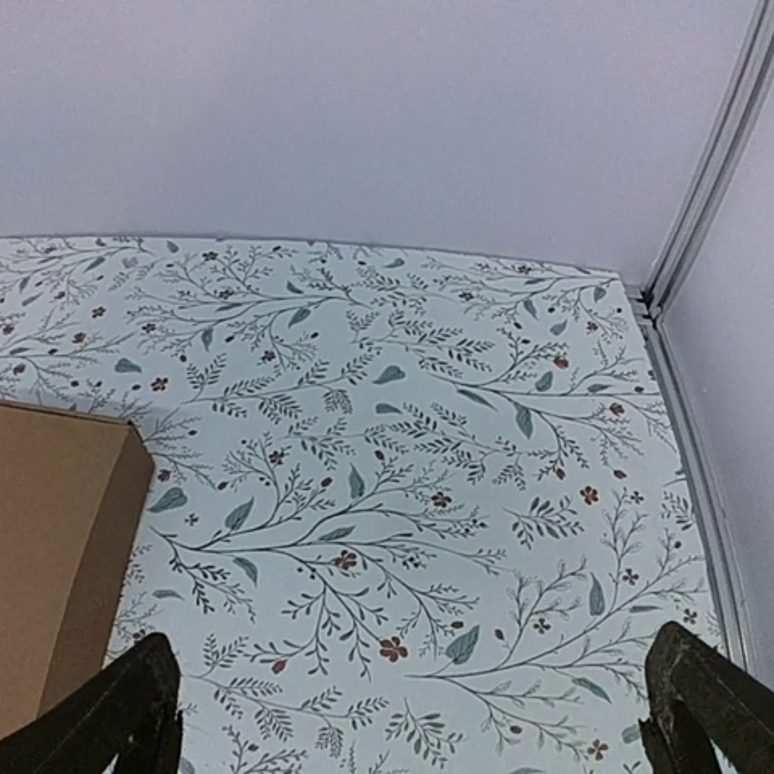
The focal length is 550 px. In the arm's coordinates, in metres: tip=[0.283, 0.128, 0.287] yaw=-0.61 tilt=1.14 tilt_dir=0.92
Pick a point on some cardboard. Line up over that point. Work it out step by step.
Cardboard: pixel (10, 552)
Going straight down, the gripper lands at: (379, 743)
Gap right in the image ≈ -0.259 m
Gap up in the image ≈ 0.089 m
Image right, in the arm's axes = (cos(yaw), sin(yaw)) = (cos(-0.61), sin(-0.61)) = (0.820, -0.573)
Image up, in the arm's axes = (-sin(yaw), cos(yaw)) = (0.573, 0.820)
Move = gap right × image right + gap up × image up = -0.259 × (0.820, -0.573) + 0.089 × (0.573, 0.820) = (-0.161, 0.221) m
Target = tip + move = (0.283, 0.128) + (-0.161, 0.221) = (0.122, 0.349) m
Distance to move = √((-0.161)² + 0.221²) = 0.273 m
Lined up before moving (within 0.02 m)? 0.273 ≥ 0.02, so no
